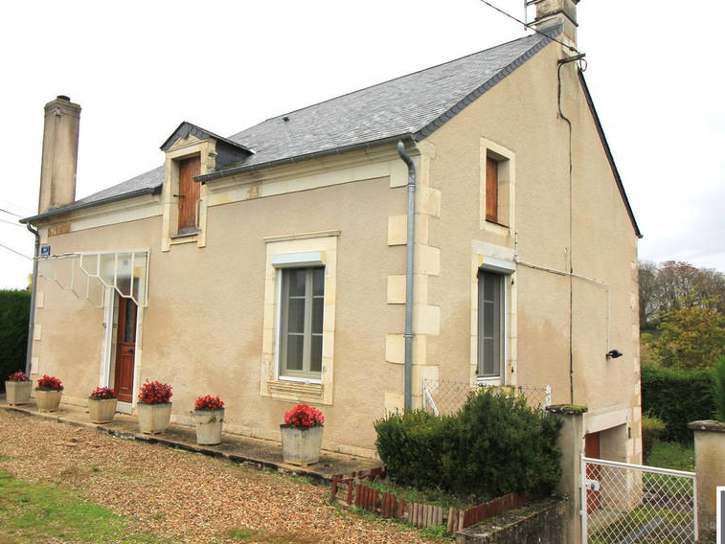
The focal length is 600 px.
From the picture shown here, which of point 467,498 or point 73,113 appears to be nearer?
point 467,498

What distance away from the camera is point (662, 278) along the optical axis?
1992 inches

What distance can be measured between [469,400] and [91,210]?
9.11 meters

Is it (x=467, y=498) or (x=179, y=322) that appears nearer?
(x=467, y=498)

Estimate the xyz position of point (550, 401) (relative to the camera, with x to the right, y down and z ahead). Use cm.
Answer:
(292, 202, 948)

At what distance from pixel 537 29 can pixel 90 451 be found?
9974 mm

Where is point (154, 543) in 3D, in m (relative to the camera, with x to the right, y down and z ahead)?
(-1.56, 2.03, 4.48)

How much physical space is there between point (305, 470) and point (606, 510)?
19.3 feet

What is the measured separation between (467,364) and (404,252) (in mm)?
1701

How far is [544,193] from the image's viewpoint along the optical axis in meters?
9.90

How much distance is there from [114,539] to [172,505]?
1.01 meters

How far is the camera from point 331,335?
7811mm

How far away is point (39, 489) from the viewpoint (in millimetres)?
5851

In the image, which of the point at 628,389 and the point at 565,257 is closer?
the point at 565,257

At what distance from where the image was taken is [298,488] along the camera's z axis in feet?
20.4

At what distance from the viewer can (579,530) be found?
636cm

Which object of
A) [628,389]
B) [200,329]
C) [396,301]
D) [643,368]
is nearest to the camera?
[396,301]

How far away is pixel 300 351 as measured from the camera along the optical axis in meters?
8.43

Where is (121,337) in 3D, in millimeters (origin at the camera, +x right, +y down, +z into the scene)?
(-4577, 1244, 11353)

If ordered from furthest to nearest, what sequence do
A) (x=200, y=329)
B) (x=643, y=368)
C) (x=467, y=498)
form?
(x=643, y=368) > (x=200, y=329) > (x=467, y=498)

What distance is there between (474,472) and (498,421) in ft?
1.73

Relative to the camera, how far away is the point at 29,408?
36.7ft

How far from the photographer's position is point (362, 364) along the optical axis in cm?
747
